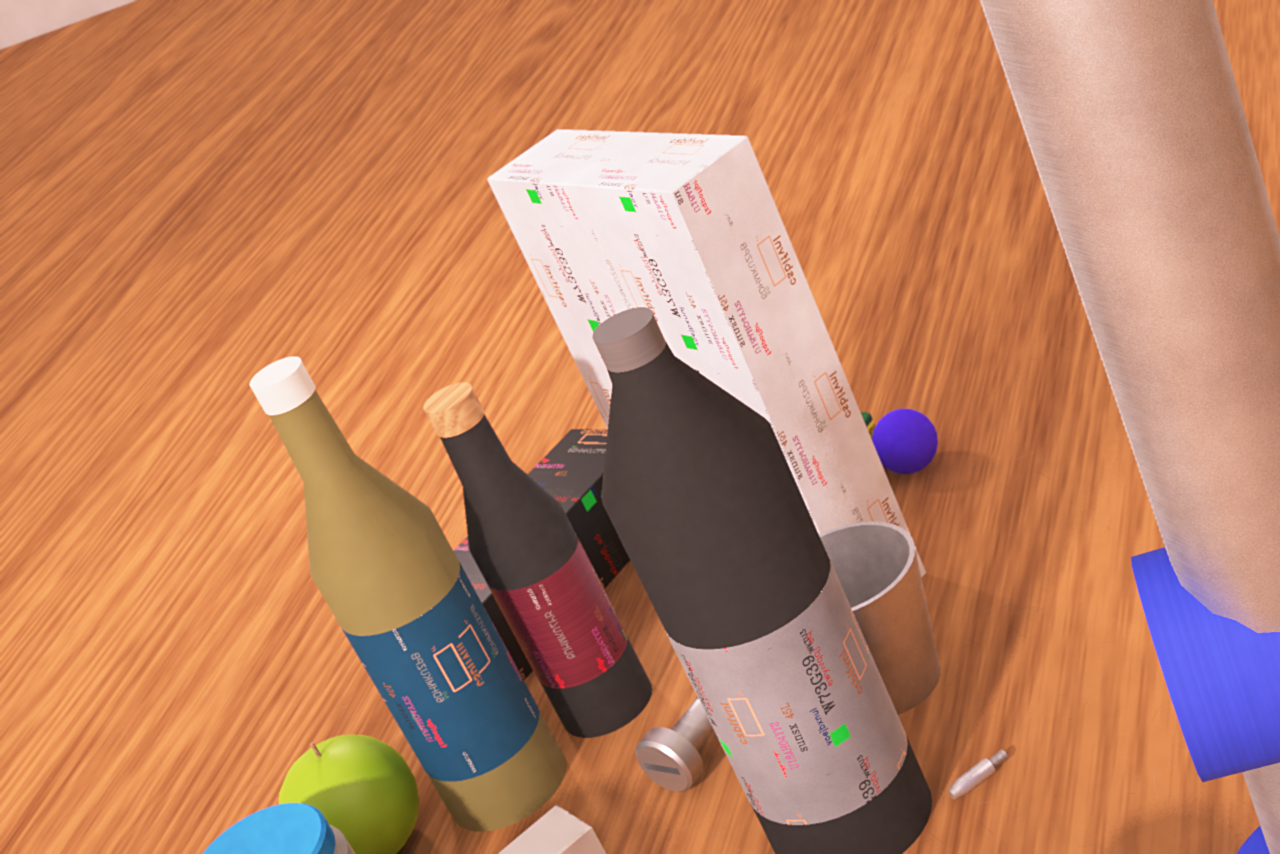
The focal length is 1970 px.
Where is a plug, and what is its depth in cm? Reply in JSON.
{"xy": [976, 775], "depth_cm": 101.3}
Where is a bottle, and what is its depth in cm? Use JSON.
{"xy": [414, 619], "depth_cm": 108.3}
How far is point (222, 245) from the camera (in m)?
2.34
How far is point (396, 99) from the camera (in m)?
2.58
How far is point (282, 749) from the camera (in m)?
1.32
